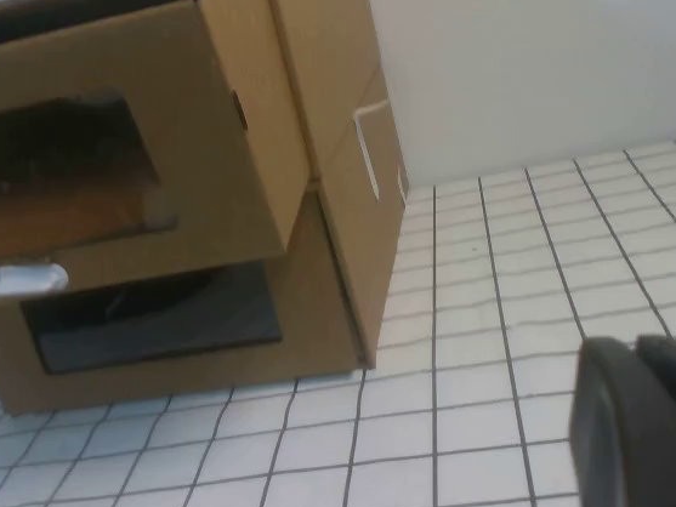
Estimate depth: the drawer at <210, 108>. [centimeters] Leave out the unit.
Answer: 34.3
Need depth of the spot at pixel <507, 159> from the camera. [centimeters] Leave out the unit.
Answer: 79.2
How far is the spot at pixel <354, 283> located from the drawer at <210, 108>, in centimeters? Leave out the unit.
Answer: 18.4
How far is the spot at pixel <424, 27> located from the spot at pixel <362, 205>, in centimeters? Leave out the unit.
Answer: 27.7
How much distance separates the camera from the spot at pixel <427, 159>, in centimeters? Leave out the unit.
Answer: 80.2
How much further from the lens than the spot at pixel <354, 283> is the spot at pixel <424, 27>, in centimeters? Leave out the unit.
Answer: 24.9
the spot at pixel <321, 417> further from lens than the spot at pixel <362, 205>
Reply YES or NO.
Answer: NO
I'd like the distance from the camera to the spot at pixel <596, 170>. [centimeters] Leave out the unit.
Answer: 73.9
